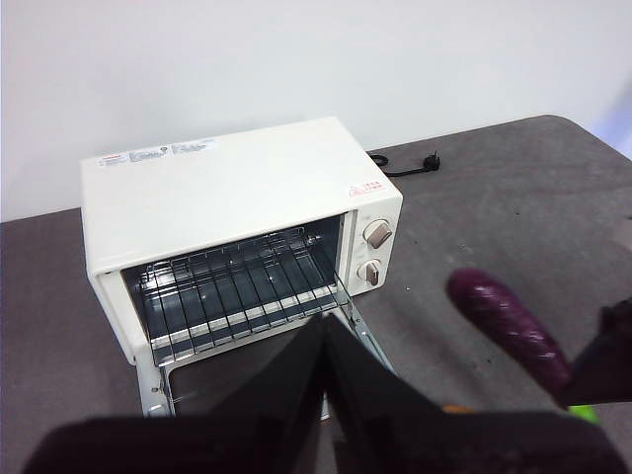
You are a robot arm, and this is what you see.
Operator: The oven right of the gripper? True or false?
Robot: false
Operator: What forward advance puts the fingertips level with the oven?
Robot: 0.344 m
